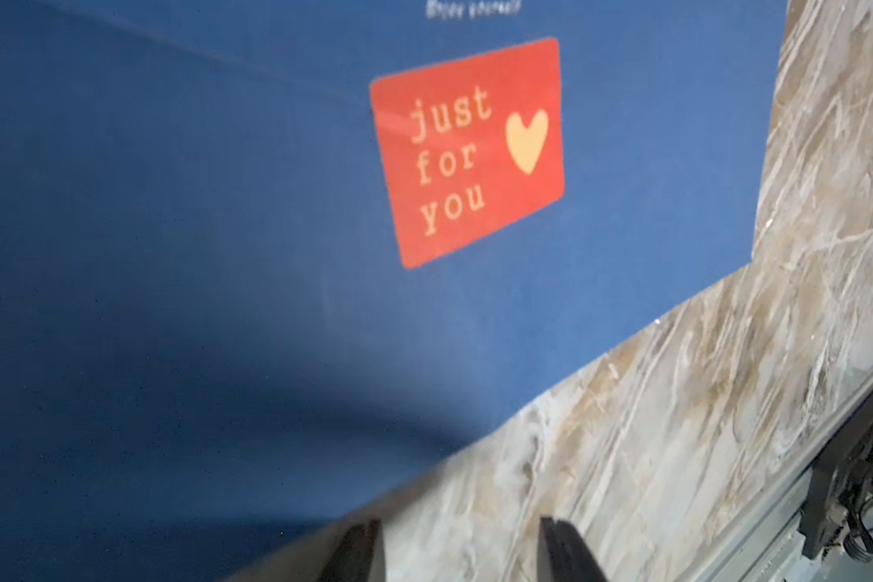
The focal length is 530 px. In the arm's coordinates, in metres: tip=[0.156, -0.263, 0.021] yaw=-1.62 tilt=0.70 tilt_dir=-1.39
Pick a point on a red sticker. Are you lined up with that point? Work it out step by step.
Red sticker: at (464, 151)
Where the gripper would land if lowered straight down: (427, 507)
Error right in the image ≈ 0.008 m
Error up in the image ≈ 0.064 m
Image right, in the arm's axes = (cos(yaw), sin(yaw)) = (cos(-1.62), sin(-1.62)) = (-0.049, -0.999)
Image up, in the arm's axes = (-sin(yaw), cos(yaw)) = (0.999, -0.049)
Move = error right · image right + error up · image up = 0.008 · (-0.049, -0.999) + 0.064 · (0.999, -0.049) = (0.064, -0.011) m
Goal = tip + move = (0.156, -0.263) + (0.064, -0.011) = (0.220, -0.274) m
Distance to move = √(0.064² + (-0.011)²) = 0.065 m
Lined up (within 0.02 m)? 0.065 ≥ 0.02, so no
